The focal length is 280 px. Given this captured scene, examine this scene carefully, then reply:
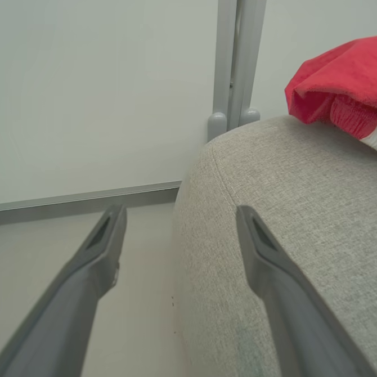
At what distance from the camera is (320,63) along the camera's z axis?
0.23m

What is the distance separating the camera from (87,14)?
39.9cm

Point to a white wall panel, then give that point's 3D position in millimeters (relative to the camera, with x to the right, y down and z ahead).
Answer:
(7, 90), at (-297, -162, 430)

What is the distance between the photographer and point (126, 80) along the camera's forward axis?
18.28 inches

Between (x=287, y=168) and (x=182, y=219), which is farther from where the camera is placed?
(x=182, y=219)

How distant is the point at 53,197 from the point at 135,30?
366 millimetres

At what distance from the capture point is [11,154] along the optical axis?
0.49m

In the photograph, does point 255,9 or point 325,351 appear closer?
point 325,351

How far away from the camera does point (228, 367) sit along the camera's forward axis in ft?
0.53

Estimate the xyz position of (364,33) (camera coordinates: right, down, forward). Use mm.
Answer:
(316, -280, 503)

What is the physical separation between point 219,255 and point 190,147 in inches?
15.38

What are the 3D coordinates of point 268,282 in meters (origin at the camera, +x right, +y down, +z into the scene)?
(0.023, 0.027, 0.079)

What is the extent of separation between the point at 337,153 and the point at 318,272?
103 mm

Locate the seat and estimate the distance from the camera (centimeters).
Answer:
[345, 241], 15.6 centimeters

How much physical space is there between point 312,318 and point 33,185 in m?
0.59

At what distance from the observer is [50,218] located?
60.2cm

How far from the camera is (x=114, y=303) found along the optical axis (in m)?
0.45

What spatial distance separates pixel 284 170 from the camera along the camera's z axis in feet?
0.68

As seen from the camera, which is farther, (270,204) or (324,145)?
(324,145)
